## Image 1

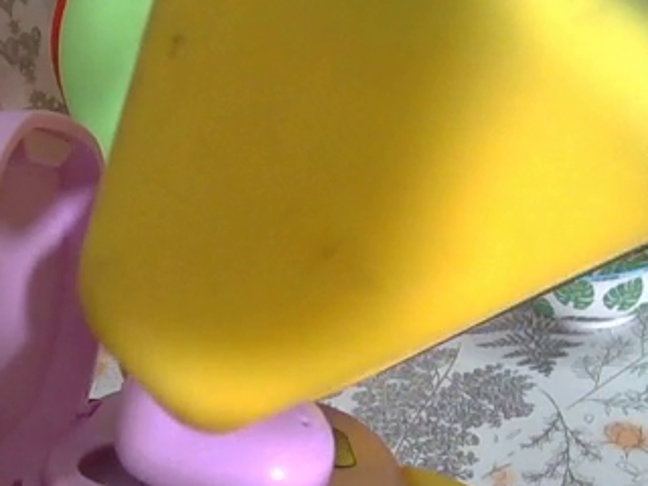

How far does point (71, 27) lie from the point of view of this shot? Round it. Point (71, 27) sits about 41 cm away.
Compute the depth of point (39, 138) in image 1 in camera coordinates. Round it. Looks like 8 cm.
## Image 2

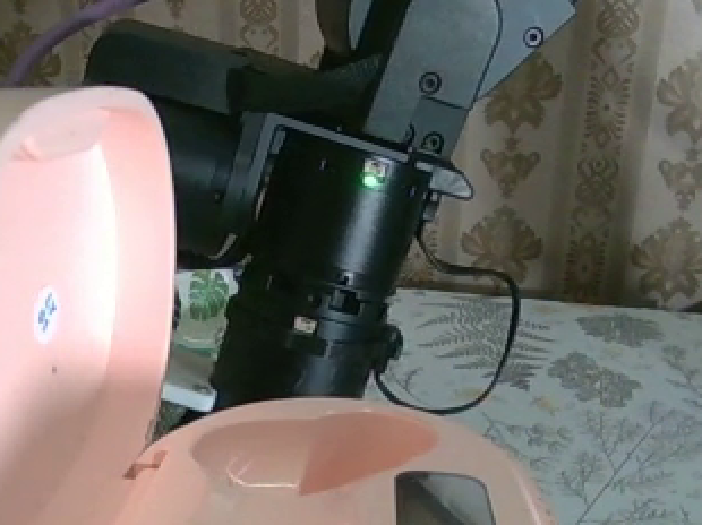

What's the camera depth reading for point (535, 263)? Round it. Around 76 cm.
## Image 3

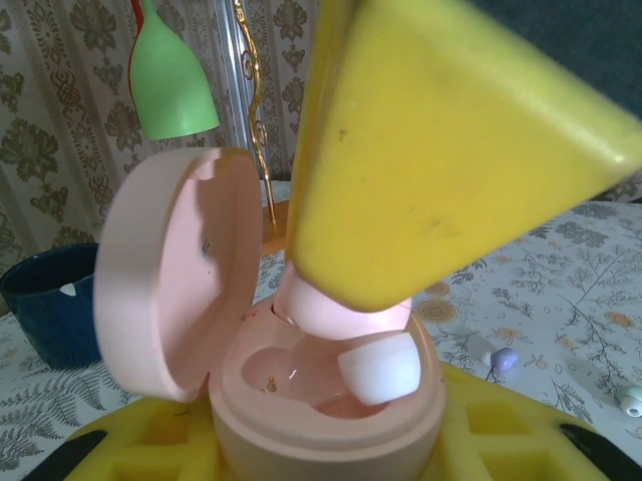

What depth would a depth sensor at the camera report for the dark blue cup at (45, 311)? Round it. About 31 cm from the camera.
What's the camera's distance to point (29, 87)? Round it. Looks like 45 cm.
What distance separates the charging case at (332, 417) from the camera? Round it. Estimated at 5 cm.
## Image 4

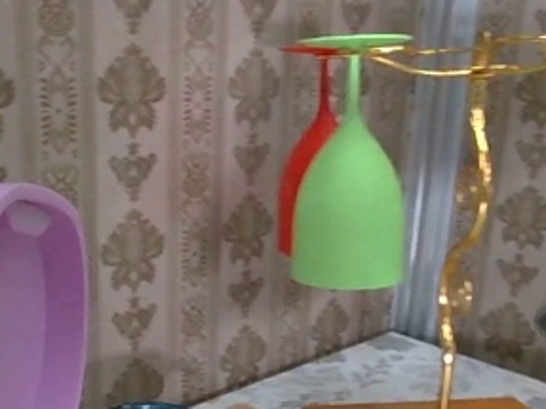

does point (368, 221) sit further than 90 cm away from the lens No.
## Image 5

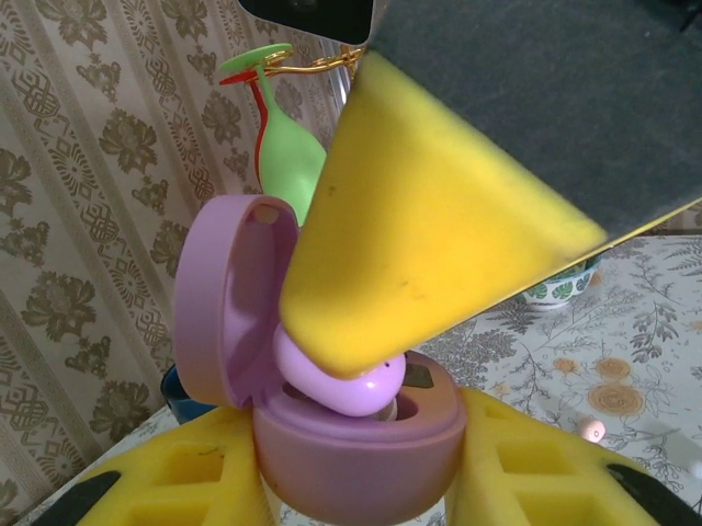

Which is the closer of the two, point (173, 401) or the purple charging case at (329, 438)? It looks like the purple charging case at (329, 438) is nearer.
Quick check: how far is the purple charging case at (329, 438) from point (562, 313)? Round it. 48 cm or so.
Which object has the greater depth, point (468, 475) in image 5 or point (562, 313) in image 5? Point (562, 313) in image 5 is deeper.
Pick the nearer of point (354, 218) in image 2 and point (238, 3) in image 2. Closer: point (354, 218) in image 2
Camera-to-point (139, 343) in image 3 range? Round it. 5 cm.
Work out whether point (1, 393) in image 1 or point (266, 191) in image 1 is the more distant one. Probably point (1, 393) in image 1.
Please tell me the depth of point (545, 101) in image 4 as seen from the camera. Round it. It's about 85 cm away.
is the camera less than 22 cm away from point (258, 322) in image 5 Yes.
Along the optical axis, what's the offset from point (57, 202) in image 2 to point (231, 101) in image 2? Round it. Point (231, 101) in image 2 is 21 cm farther back.
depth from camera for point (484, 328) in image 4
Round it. Its depth is about 92 cm.
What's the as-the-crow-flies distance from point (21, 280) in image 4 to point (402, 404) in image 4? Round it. Roughly 64 cm in a straight line.
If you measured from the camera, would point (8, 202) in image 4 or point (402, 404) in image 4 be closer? point (8, 202) in image 4
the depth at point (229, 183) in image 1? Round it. The camera is 4 cm from point (229, 183) in image 1.
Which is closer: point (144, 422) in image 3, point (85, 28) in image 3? Point (144, 422) in image 3 is nearer the lens.
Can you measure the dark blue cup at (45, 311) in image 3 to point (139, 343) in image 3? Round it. About 34 cm, straight-line.
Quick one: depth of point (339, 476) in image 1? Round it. Roughly 8 cm.
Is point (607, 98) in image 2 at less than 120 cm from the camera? Yes.
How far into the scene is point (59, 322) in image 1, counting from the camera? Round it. Approximately 10 cm.
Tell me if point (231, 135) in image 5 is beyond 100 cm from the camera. No.
